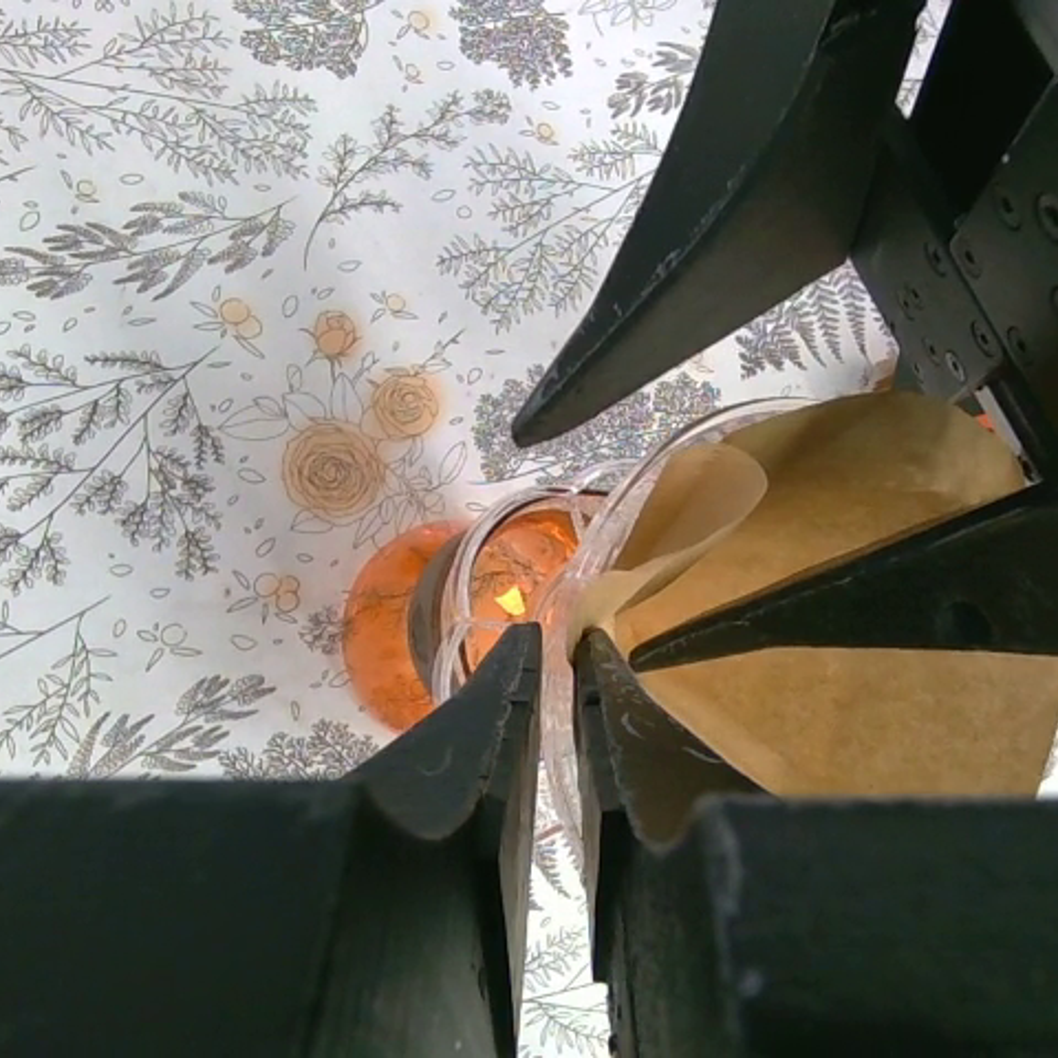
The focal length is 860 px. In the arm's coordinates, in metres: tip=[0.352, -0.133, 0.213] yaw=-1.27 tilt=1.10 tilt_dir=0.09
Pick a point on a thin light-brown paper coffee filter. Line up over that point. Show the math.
Thin light-brown paper coffee filter: at (860, 468)
Spot straight below the gripper: (556, 648)
Gap right in the image ≈ 0.051 m
Gap up in the image ≈ 0.032 m
Image right, in the arm's axes = (cos(yaw), sin(yaw)) = (cos(-1.27), sin(-1.27)) = (0.296, -0.955)
Image up, in the arm's axes = (-sin(yaw), cos(yaw)) = (0.955, 0.296)
Move = gap right × image right + gap up × image up = 0.051 × (0.296, -0.955) + 0.032 × (0.955, 0.296) = (0.046, -0.039) m
New position = tip + move = (0.352, -0.133) + (0.046, -0.039) = (0.398, -0.172) m
Length of the move = √(0.046² + (-0.039)²) = 0.060 m
Lined up already (within 0.02 m)? 0.060 ≥ 0.02, so no
